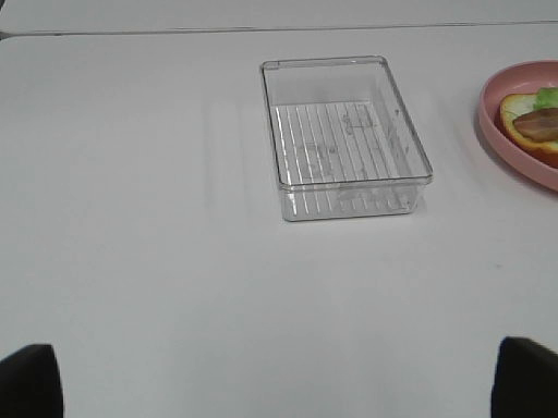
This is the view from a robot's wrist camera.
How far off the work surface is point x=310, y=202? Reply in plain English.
Measured up from the work surface, point x=310, y=202 is at 24 millimeters.
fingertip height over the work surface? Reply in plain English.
The fingertips are 247 millimeters off the work surface.
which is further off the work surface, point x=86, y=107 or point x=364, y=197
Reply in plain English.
Of point x=86, y=107 and point x=364, y=197, point x=364, y=197 is higher.
